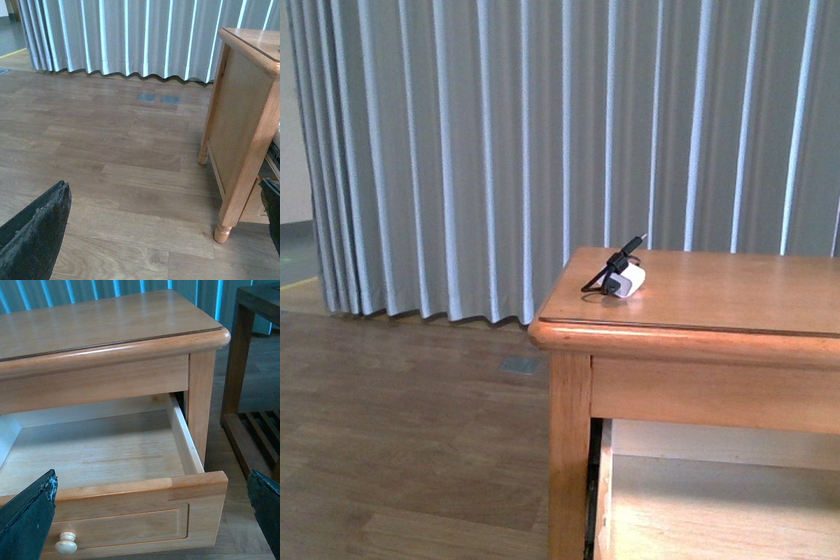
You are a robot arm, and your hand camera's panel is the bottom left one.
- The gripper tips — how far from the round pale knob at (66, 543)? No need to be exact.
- 21 centimetres
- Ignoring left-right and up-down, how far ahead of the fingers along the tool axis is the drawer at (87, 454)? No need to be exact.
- 27 centimetres
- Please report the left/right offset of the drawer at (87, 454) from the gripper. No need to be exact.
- Left 8 centimetres
